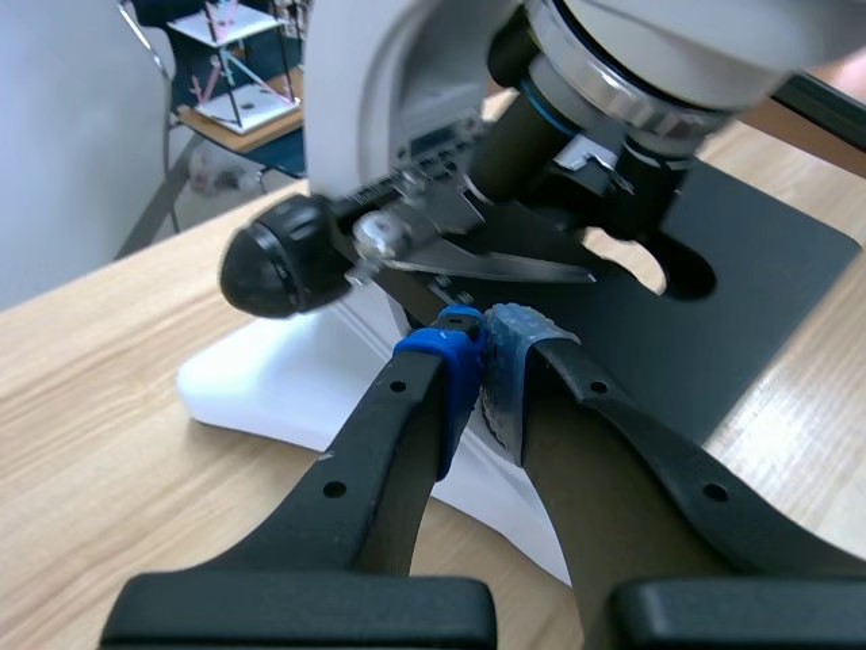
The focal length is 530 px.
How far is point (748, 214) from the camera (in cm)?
19.2
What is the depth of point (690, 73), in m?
0.116
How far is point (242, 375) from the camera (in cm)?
29.8
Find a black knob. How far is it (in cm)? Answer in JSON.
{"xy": [284, 267], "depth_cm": 23.3}
